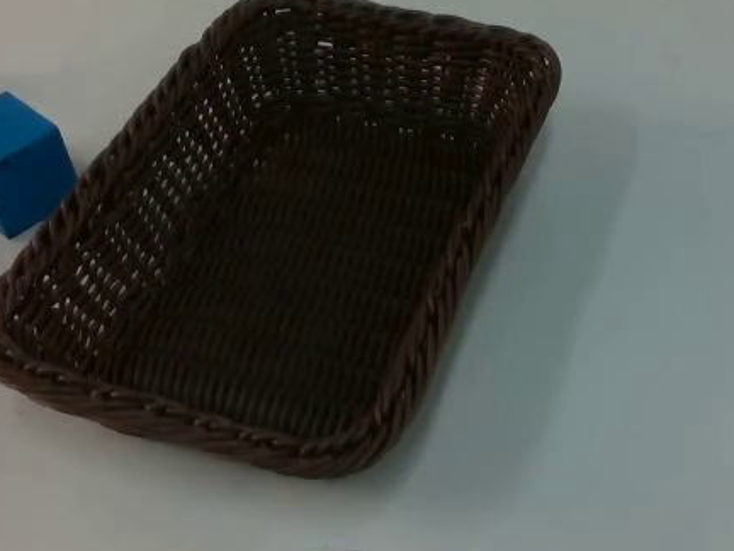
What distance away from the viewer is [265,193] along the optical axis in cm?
57.5

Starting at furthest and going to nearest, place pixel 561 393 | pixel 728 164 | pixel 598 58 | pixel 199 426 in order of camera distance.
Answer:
1. pixel 598 58
2. pixel 728 164
3. pixel 561 393
4. pixel 199 426

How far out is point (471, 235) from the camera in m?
0.474

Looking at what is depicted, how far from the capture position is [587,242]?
0.540 m

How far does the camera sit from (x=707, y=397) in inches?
18.27

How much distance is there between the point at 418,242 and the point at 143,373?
154 millimetres

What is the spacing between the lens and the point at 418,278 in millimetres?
521

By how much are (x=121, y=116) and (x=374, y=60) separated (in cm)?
16.7

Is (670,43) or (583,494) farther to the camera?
(670,43)

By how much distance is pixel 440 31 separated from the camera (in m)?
0.557

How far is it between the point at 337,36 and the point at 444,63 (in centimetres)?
6.3

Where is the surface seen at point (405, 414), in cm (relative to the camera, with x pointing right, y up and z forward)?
(1.5, -5.6, 41.7)

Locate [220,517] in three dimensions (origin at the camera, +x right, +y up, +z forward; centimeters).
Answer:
(-6.3, -10.4, 44.0)

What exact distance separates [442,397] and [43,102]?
340mm

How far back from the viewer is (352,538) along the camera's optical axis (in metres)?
0.428

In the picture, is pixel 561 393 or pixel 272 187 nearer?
pixel 561 393

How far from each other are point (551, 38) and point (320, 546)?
1.266ft

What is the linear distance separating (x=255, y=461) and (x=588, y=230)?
0.232m

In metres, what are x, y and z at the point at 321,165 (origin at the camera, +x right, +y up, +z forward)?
(-0.025, 0.061, 0.587)

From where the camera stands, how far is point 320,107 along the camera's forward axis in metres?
0.617

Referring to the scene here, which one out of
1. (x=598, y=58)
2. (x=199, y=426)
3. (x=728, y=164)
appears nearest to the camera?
(x=199, y=426)

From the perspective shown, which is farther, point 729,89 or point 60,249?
point 729,89

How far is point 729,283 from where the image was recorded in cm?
51.2
